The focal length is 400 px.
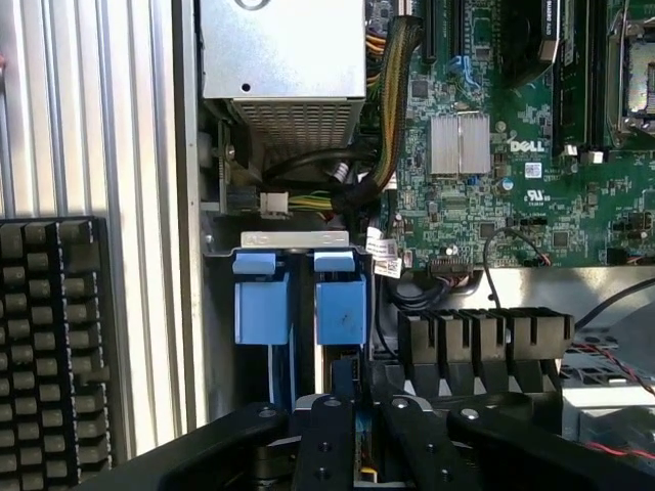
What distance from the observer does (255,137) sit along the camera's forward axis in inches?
8.10

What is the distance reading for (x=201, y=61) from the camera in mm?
153

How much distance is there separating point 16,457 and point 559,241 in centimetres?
44.3

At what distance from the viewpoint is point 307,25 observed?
0.153 meters

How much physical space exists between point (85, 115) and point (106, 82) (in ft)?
0.102

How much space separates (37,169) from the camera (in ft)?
1.044

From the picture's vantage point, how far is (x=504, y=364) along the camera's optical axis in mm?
237

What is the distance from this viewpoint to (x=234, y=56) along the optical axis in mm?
153

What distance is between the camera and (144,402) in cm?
33.4

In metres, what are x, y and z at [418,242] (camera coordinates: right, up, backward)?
(0.070, 0.006, -0.309)

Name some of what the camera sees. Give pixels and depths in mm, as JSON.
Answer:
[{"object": "black keyboard", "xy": [51, 339], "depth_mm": 288}]

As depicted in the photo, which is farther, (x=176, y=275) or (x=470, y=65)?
(x=176, y=275)

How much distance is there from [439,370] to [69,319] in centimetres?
26.0

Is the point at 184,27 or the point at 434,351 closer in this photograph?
the point at 184,27

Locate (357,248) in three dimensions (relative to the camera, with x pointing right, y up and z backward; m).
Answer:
(0.013, 0.001, -0.171)

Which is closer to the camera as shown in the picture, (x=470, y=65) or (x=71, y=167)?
(x=470, y=65)

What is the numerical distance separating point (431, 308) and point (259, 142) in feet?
0.600

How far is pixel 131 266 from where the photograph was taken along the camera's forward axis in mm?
326
